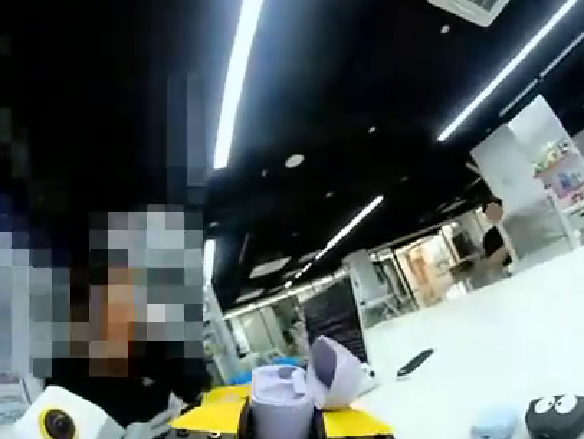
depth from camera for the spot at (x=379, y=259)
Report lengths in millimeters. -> approximately 5315 millimeters
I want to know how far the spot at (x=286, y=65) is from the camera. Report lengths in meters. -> approximately 2.180 meters
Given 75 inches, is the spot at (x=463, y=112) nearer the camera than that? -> nope
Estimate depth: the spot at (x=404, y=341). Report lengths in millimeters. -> approximately 858 millimeters
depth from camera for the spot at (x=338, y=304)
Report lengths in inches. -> approximately 29.8 inches
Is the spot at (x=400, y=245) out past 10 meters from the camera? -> nope
